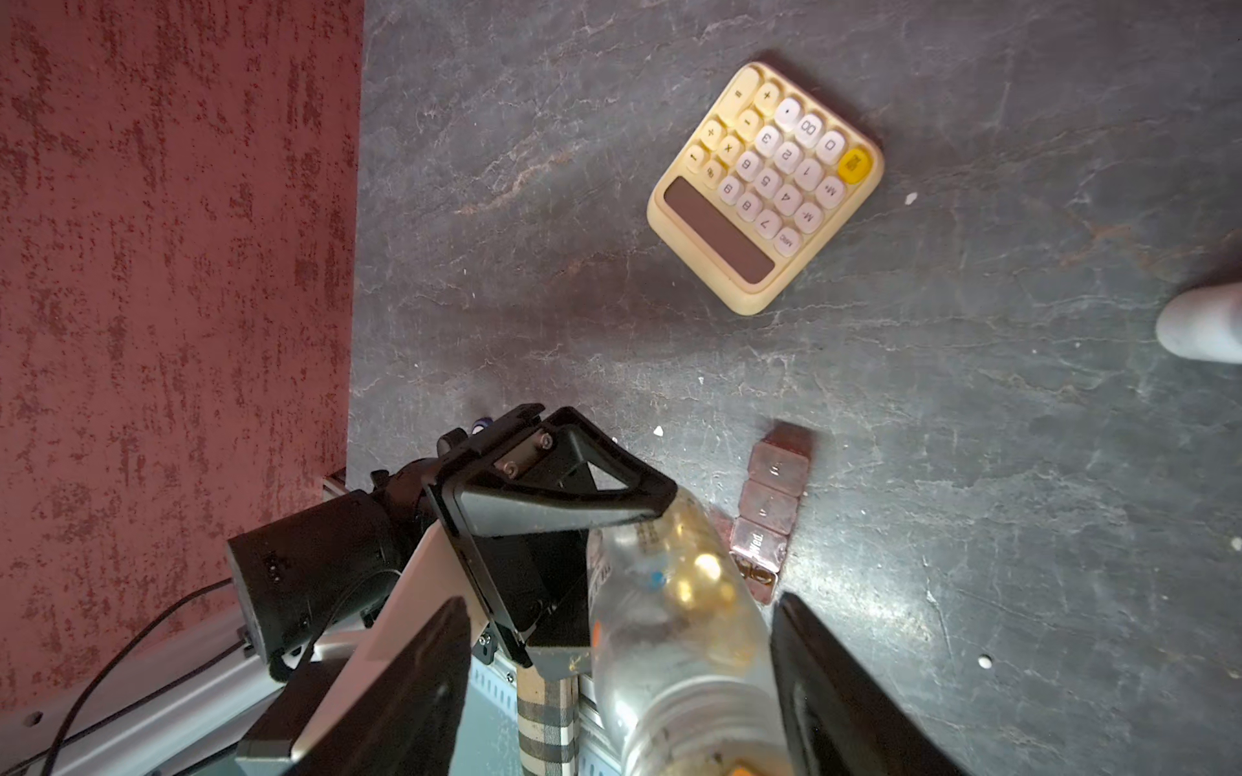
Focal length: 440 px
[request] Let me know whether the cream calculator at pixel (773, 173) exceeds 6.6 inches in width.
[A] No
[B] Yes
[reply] [A]
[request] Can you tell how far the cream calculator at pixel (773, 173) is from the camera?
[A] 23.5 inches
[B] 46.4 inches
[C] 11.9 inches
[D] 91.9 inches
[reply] [C]
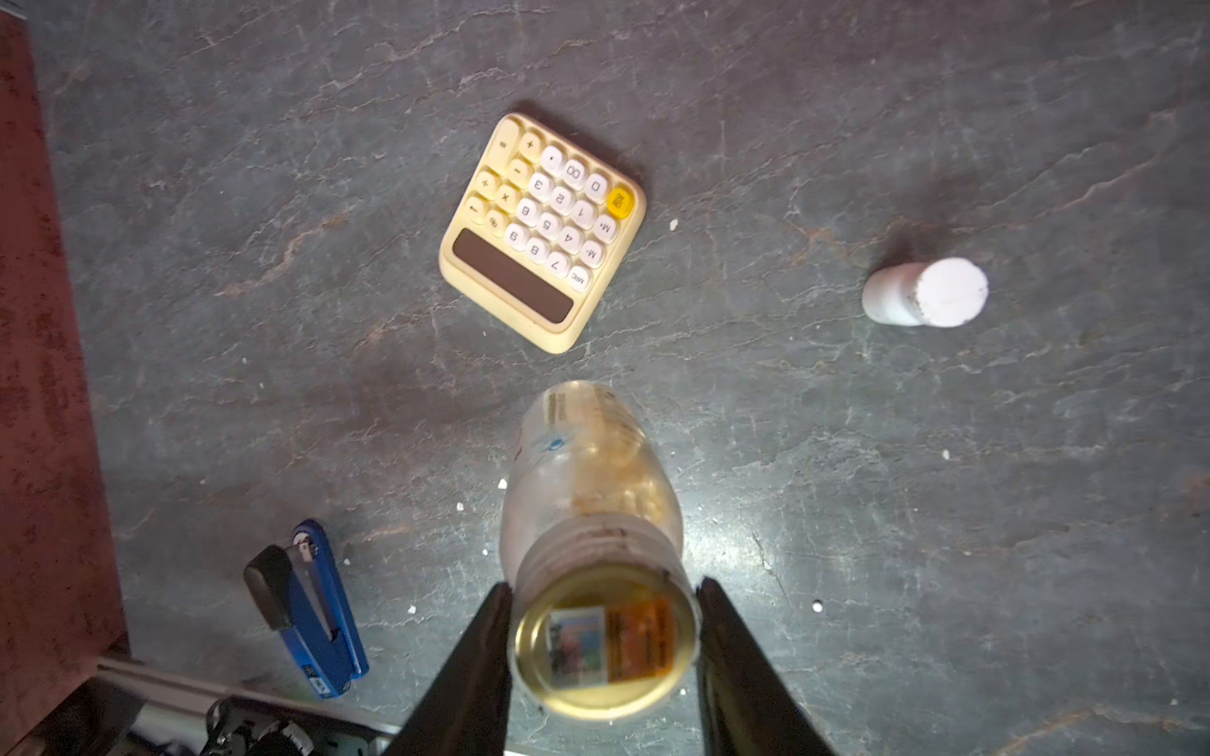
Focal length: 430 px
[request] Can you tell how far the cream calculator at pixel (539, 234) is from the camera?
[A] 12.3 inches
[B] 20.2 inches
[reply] [A]
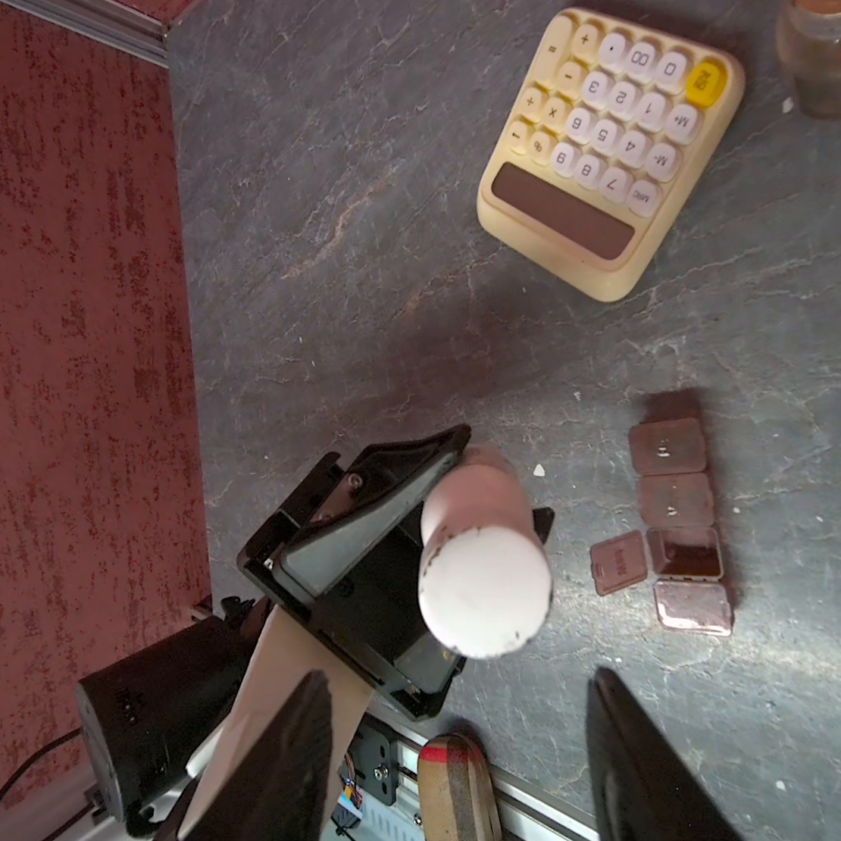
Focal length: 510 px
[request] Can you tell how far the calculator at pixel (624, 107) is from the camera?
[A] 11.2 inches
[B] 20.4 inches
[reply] [A]
